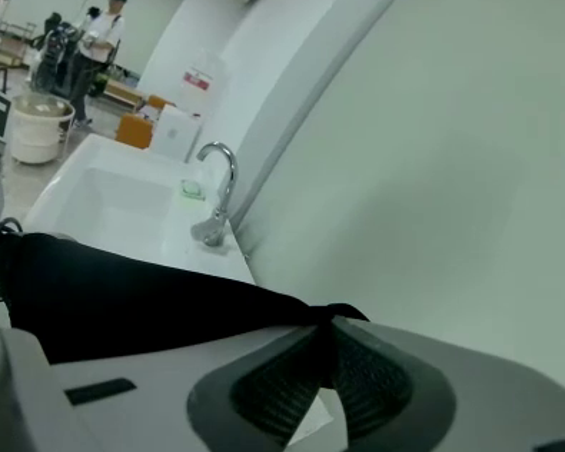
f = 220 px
How distant is the surface at (168, 149) from the surface at (342, 299)?
Options: 163 centimeters | 83 centimeters
Answer:
163 centimeters
Tell me if the surface at (198, 123) is nearer to the camera than 300 centimeters.
Options: Yes | No
Answer:
Yes
distance from the surface at (198, 123) to the surface at (356, 13)?
Options: 196 centimeters | 61 centimeters | 90 centimeters | 132 centimeters
Answer:
132 centimeters
